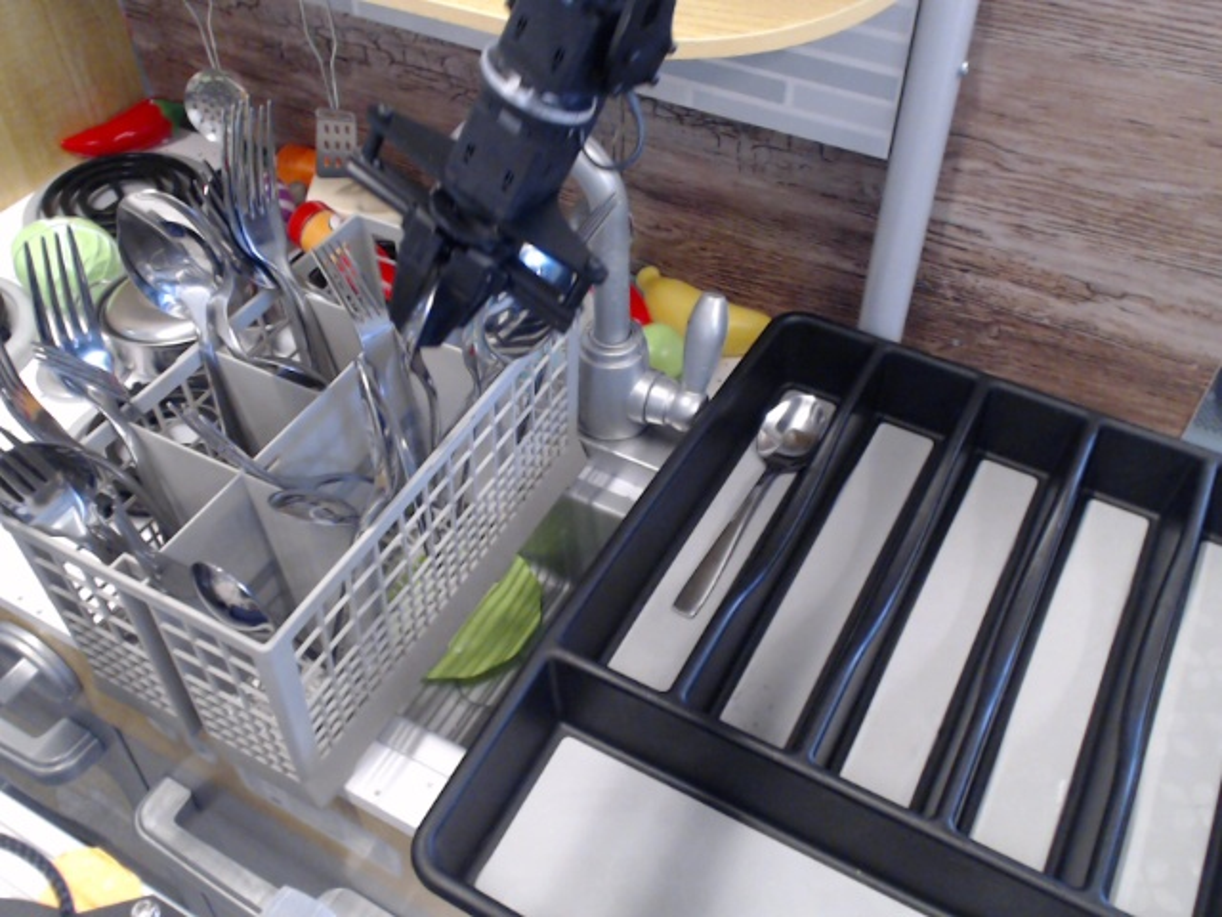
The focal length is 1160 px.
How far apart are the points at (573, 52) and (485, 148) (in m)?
0.05
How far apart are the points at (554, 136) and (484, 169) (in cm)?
2.8
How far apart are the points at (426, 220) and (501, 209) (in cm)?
2.9
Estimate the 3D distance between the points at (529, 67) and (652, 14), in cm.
4.2
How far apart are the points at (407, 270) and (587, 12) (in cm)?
11.7
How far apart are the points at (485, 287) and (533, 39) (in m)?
0.09
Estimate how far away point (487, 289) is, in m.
0.41
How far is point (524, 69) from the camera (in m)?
0.37
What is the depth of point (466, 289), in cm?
41.2
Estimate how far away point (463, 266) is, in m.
0.41
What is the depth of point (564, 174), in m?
0.42
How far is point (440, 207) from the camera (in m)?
0.41
